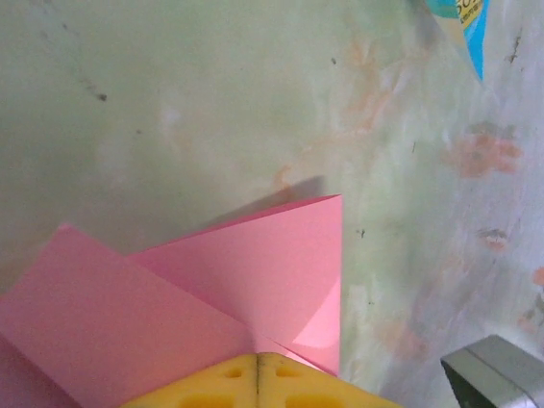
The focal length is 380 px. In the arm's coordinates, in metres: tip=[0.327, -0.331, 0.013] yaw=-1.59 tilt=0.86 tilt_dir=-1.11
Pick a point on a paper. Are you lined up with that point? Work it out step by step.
Paper: pixel (234, 279)
Where the gripper would land if lowered straight down: (258, 348)
Error right in the image ≈ -0.007 m
Error up in the image ≈ 0.020 m
Image right, in the arm's axes = (cos(yaw), sin(yaw)) = (cos(-1.59), sin(-1.59)) = (-0.019, -1.000)
Image up, in the arm's axes = (-sin(yaw), cos(yaw)) = (1.000, -0.019)
Move = error right × image right + error up × image up = -0.007 × (-0.019, -1.000) + 0.020 × (1.000, -0.019) = (0.020, 0.007) m
Goal = tip + move = (0.327, -0.331) + (0.020, 0.007) = (0.347, -0.324) m
Distance to move = √(0.020² + 0.007²) = 0.021 m
Lined up (within 0.02 m)? 0.021 ≥ 0.02, so no
